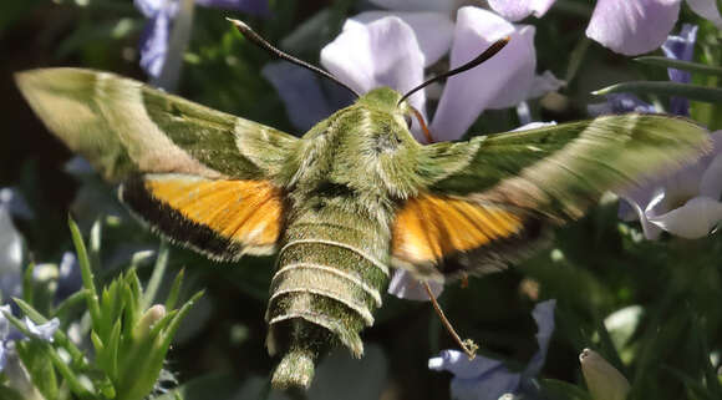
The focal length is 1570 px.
For this image, determine the depth of the green moth at 345,192.
[A] 9 cm
[B] 5 cm
Answer: [A] 9 cm
From the camera, how far is the purple flower at 403,71?
[A] 15 cm
[B] 10 cm
Answer: [B] 10 cm
What's the distance from my viewpoint to the point at 482,160?
[A] 8 cm
[B] 15 cm
Answer: [A] 8 cm
Please report the distance between the lens and the point at 493,160.
[A] 17 cm
[B] 34 cm
[C] 8 cm
[D] 4 cm
Answer: [C] 8 cm
What is the depth value of the point at 398,182?
[A] 9 cm
[B] 4 cm
Answer: [A] 9 cm
depth from camera for the point at 552,140
[A] 8 cm
[B] 2 cm
[C] 16 cm
[D] 4 cm
Answer: [A] 8 cm
